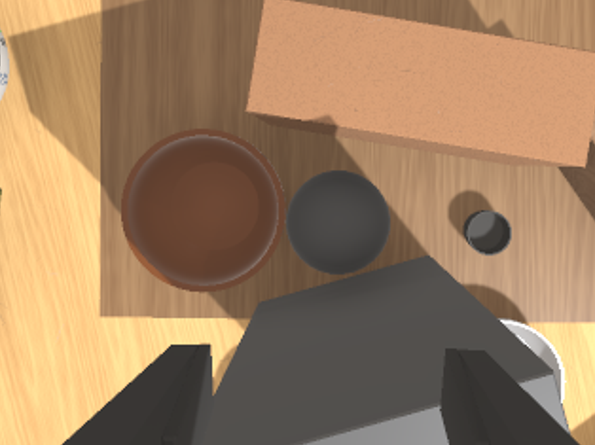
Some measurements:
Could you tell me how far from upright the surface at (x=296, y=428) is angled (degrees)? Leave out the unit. 0
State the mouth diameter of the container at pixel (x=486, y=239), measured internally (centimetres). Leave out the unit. 2.8
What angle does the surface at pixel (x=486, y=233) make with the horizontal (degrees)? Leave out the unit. 0
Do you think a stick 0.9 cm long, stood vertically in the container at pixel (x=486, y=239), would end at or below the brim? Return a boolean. True
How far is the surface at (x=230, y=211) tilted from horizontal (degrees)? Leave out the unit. 0
